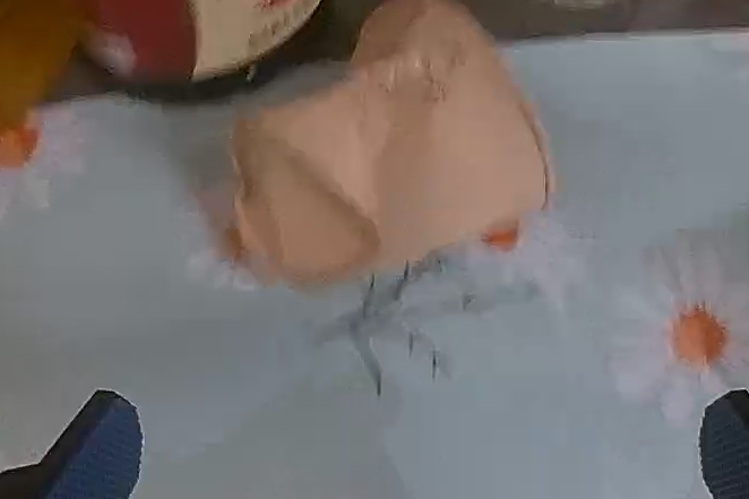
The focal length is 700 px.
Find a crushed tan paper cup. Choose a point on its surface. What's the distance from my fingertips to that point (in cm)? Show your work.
Where the fingertips would meet: pixel (424, 388), depth ~ 13.1 cm
Crushed tan paper cup: pixel (388, 157), depth ~ 17.1 cm
Ahead = object depth - fingertip depth = 17.1 - 13.1 = 4.0 cm
Right of the fingertips ~ -0.9 cm
Down from the fingertips ~ -4.7 cm
Straight-line distance = sqrt(ahead**2 + right**2 + down**2) = sqrt(4.0**2 + (-0.9)**2 + (-4.7)**2) = 6.2 cm
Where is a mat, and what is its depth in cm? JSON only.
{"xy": [535, 469], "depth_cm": 18.3}
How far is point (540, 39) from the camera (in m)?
0.251
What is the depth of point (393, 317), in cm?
20.2
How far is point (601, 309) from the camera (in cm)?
20.5
